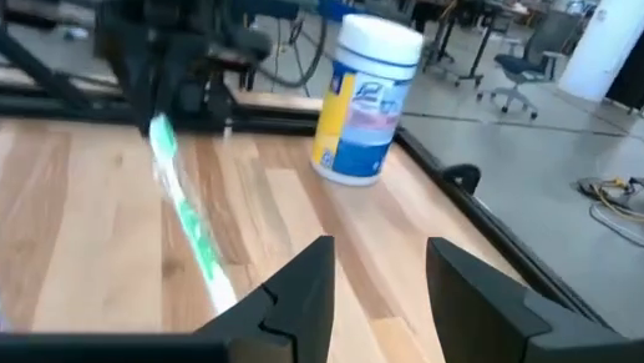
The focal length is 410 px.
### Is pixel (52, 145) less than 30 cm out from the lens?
Nope

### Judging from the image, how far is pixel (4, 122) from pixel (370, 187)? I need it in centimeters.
47.8 cm

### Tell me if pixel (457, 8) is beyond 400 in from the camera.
Nope

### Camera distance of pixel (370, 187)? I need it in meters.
0.588 m

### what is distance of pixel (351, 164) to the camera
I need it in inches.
21.9 in

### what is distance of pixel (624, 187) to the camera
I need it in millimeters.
3124 mm

